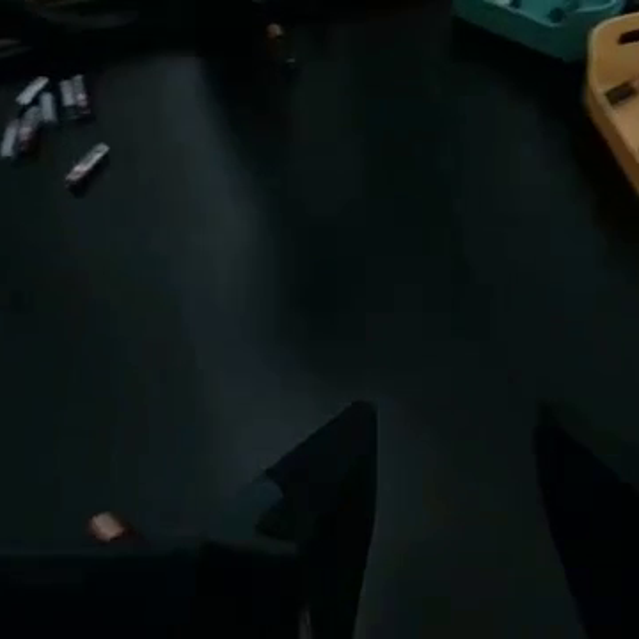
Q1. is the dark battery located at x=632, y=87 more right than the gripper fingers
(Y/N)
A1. Y

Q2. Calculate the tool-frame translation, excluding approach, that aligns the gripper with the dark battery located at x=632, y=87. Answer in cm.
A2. right: 17.9 centimeters / up: 7.0 centimeters

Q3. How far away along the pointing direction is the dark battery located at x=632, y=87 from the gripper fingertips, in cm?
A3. around 40.6 centimeters

